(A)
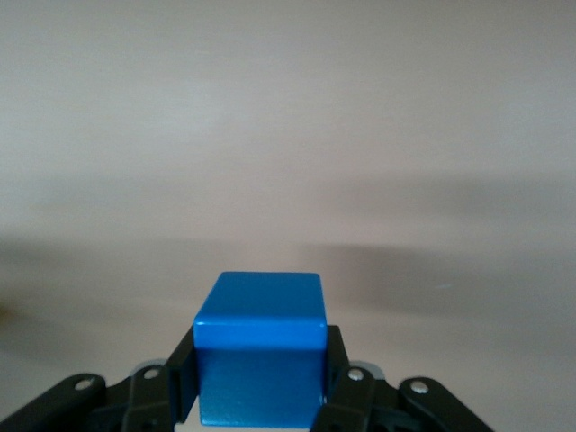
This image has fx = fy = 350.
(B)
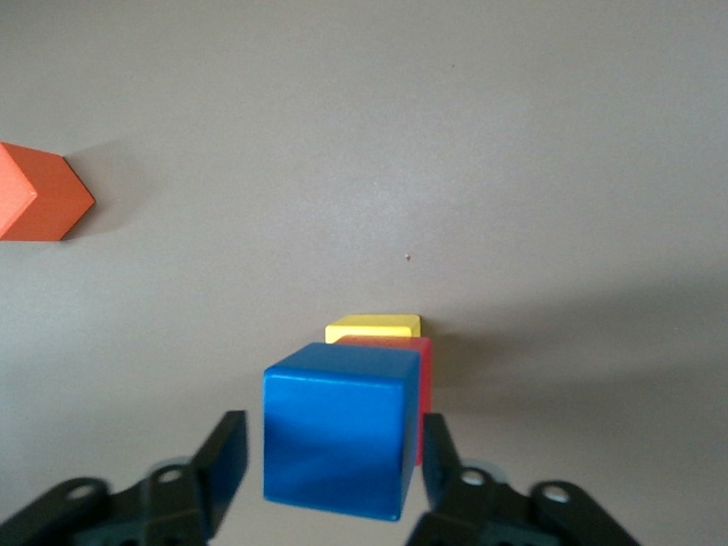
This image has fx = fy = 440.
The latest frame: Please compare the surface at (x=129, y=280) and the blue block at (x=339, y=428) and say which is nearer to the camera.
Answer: blue block at (x=339, y=428)
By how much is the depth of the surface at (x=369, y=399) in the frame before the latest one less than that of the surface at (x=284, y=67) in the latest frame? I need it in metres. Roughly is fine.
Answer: 0.20
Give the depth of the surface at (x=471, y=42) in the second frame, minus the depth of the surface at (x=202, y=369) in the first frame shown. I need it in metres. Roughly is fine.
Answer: 0.14
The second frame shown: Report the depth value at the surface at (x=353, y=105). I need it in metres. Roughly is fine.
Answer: 0.29
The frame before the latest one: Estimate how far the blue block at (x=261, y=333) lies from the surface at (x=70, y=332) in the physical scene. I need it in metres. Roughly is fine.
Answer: 0.32
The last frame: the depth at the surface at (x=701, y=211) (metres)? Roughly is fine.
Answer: 0.25
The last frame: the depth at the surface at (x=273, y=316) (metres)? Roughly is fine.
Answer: 0.31
